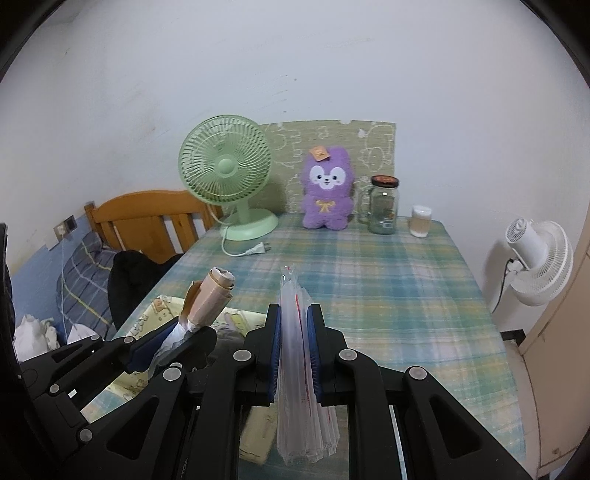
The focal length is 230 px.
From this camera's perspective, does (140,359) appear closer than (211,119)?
Yes

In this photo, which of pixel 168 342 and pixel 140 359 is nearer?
pixel 140 359

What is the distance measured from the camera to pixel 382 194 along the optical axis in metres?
0.507

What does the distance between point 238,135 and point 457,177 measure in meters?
0.618

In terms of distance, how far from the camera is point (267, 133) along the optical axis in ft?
1.932

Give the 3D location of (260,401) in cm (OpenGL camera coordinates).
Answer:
(-1.1, -5.1, -6.6)

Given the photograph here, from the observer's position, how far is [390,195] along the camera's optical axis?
0.501m

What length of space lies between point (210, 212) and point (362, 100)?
23.55 inches

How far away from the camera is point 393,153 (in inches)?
21.43

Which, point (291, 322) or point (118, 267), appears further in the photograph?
point (118, 267)

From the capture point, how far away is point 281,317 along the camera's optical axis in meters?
0.117

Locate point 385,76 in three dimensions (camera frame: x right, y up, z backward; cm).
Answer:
(24.2, 46.7, -42.5)

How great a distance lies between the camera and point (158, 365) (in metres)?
0.099

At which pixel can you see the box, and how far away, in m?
[146,325], 0.250 m

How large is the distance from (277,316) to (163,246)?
98.4 centimetres

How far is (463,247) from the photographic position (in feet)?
2.074

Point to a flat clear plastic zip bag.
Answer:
(295, 332)

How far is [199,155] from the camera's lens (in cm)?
43.3

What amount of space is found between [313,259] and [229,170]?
26.9 cm
